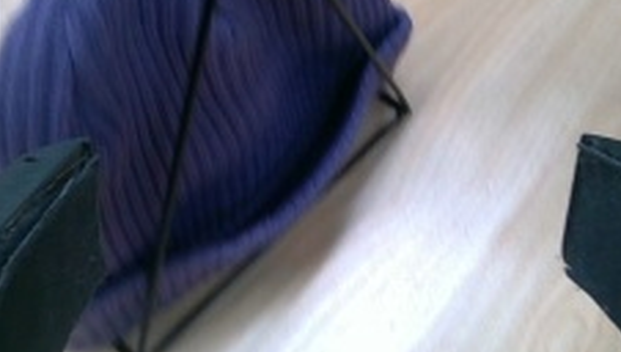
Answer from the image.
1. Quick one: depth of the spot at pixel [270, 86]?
23.3 centimeters
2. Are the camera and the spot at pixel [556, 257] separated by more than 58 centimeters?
no
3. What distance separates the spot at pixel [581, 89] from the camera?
33.9 centimeters
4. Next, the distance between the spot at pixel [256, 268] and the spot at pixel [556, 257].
13.8 centimeters
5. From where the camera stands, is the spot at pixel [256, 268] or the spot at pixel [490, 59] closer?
the spot at pixel [256, 268]
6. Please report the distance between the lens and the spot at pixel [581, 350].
26.1 centimeters
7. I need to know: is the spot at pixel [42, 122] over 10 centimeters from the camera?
yes
